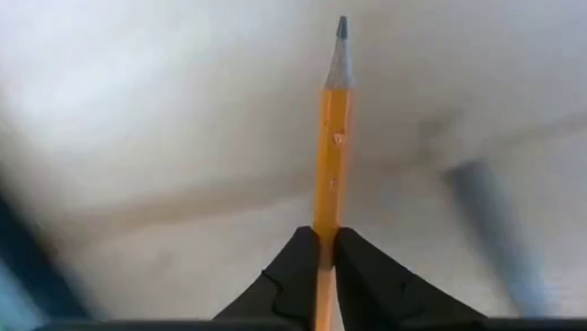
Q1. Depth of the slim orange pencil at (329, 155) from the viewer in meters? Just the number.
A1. 0.093

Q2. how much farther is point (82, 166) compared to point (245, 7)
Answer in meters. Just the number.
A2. 0.027

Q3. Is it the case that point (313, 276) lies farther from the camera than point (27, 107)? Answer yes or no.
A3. No.

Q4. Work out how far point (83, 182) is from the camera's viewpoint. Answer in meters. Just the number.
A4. 0.123

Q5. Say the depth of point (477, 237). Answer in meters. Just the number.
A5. 0.113

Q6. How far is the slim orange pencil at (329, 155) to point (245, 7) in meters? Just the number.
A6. 0.043

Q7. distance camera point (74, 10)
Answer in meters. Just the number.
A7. 0.099

